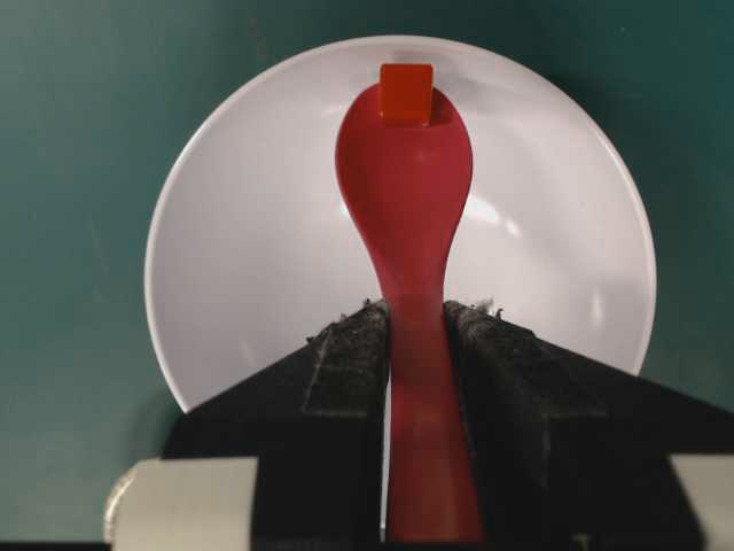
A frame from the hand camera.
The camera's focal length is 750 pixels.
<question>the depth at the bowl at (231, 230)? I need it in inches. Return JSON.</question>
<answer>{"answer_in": 10.3}</answer>
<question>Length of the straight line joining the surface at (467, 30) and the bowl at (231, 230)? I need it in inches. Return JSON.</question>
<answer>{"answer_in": 4.5}</answer>
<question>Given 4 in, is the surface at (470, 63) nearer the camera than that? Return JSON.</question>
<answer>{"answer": false}</answer>
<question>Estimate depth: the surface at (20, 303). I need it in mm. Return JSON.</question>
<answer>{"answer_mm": 317}</answer>
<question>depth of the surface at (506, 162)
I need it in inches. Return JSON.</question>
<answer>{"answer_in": 10.2}</answer>
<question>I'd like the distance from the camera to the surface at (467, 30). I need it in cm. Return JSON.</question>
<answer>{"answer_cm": 27.5}</answer>
